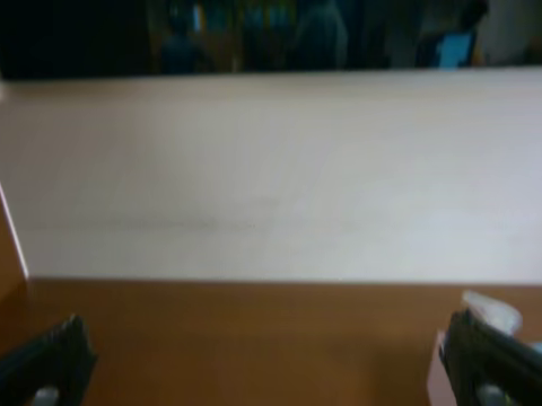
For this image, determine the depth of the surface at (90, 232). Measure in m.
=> Around 0.726 m
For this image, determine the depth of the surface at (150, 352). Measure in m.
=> Around 0.562 m
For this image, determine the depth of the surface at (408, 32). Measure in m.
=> Around 0.601 m
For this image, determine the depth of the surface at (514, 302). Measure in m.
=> Around 0.646 m
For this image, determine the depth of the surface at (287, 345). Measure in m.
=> Around 0.568 m
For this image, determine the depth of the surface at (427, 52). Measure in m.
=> Around 0.611 m
